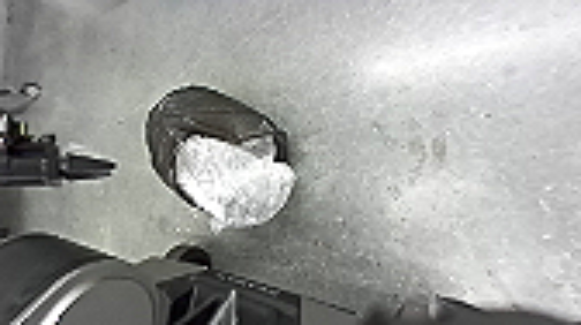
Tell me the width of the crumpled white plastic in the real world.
approx. 6.1 inches
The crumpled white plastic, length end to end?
approx. 8.8 inches
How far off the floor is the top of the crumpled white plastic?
approx. 9.6 inches
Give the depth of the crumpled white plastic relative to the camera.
approx. 23.0 inches
